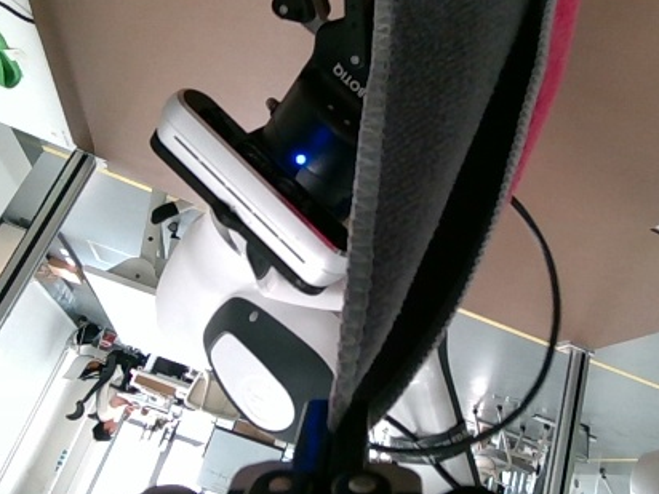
[request] 0.18 m — is the spot at column 283, row 128 closer than that to the camera? (Y/N)
[reply] N
[request] Roughly how much farther back than the grey cloth at pixel column 458, row 64 is the spot at column 304, row 376? Report lengths in m.
[reply] Depth difference is 0.253 m.
[request] hey which is further back, the spot at column 251, row 157 or the spot at column 522, row 11
[reply] The farther one is the spot at column 251, row 157.
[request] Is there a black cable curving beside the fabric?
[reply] Yes, there is.
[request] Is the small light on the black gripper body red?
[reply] No, it's blue.
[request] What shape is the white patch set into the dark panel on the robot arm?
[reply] It is a rounded oval.
